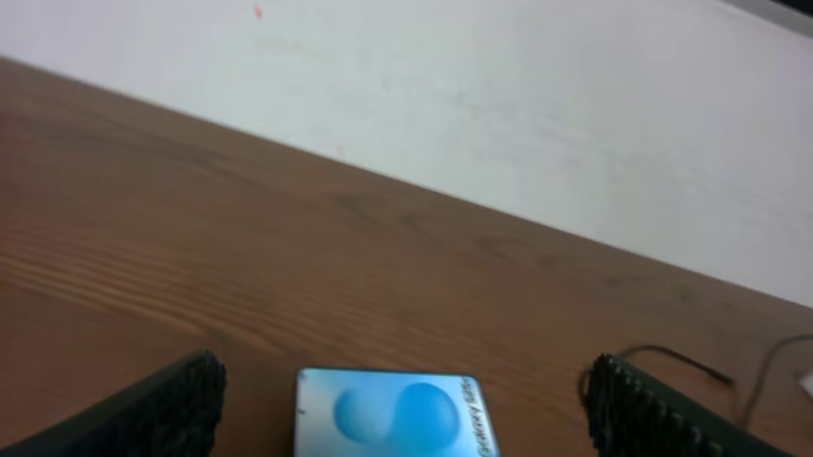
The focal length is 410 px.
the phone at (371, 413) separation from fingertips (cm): 24.5
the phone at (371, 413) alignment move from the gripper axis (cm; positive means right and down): -2.8, 19.2
